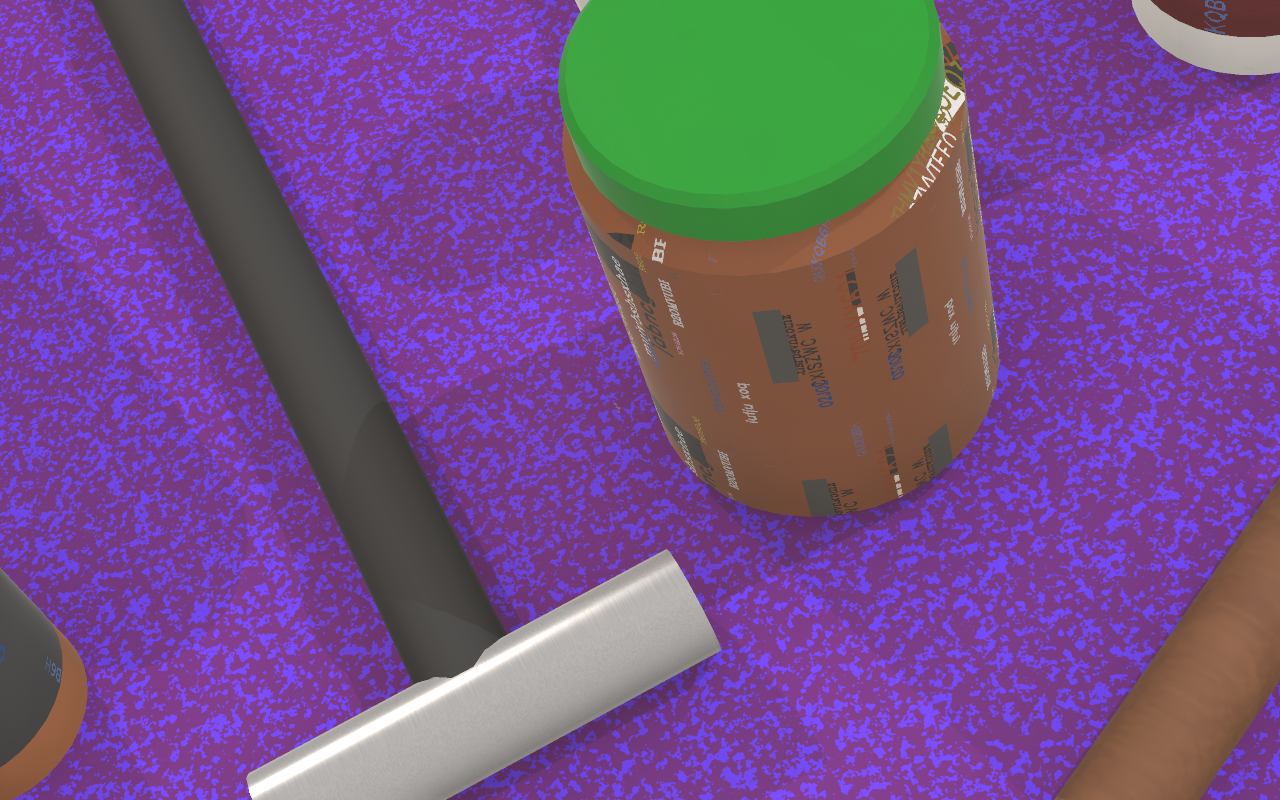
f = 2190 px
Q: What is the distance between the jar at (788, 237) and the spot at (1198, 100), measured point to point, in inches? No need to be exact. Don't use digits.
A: seven inches
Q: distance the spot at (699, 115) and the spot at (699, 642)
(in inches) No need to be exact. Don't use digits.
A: five inches
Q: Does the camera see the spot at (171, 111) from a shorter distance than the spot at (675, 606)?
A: no
